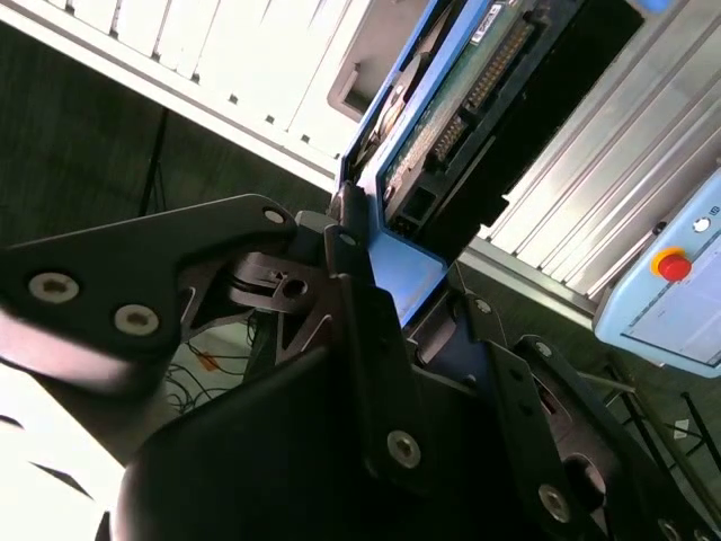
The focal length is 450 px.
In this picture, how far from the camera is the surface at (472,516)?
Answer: I'd say 6.8 cm.
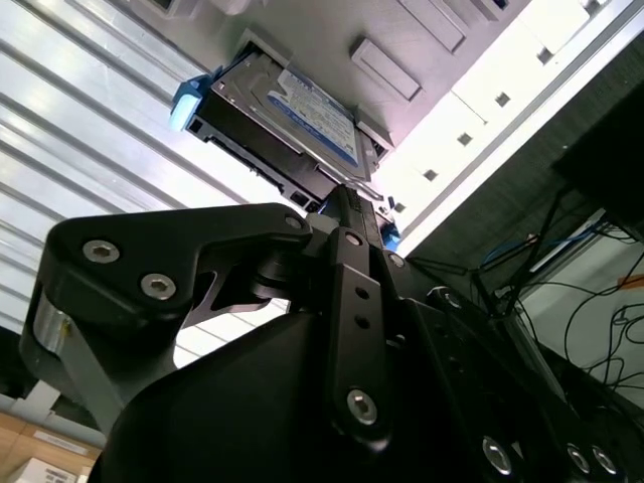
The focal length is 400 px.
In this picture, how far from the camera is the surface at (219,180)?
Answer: I'd say 34.7 cm.
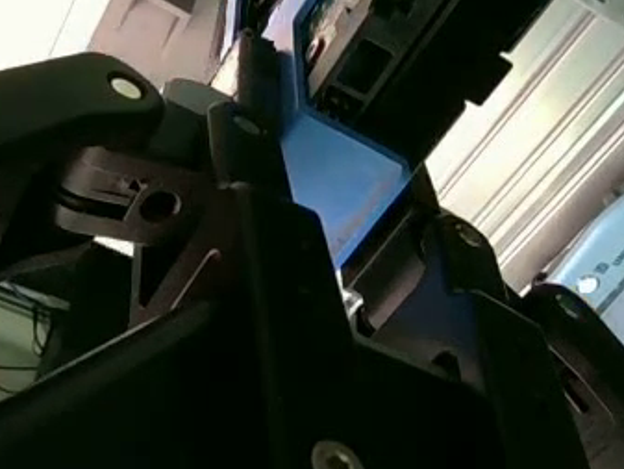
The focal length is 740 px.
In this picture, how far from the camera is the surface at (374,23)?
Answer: I'd say 12.6 cm.
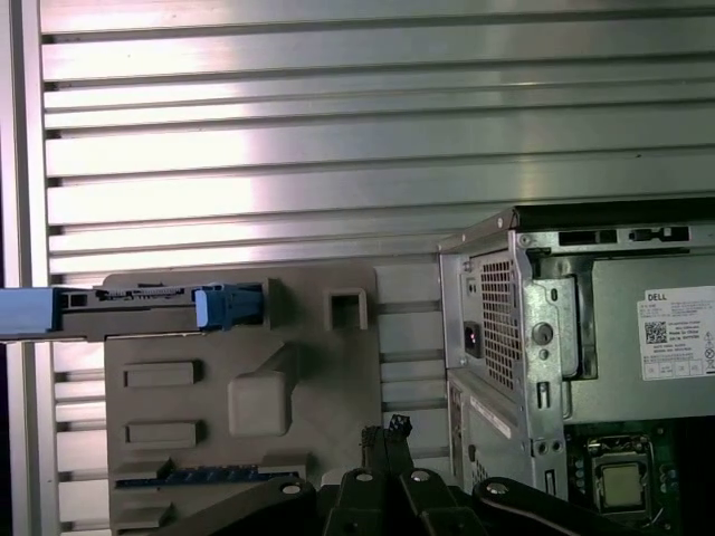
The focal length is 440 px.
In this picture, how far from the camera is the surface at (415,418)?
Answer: I'd say 36.0 cm.
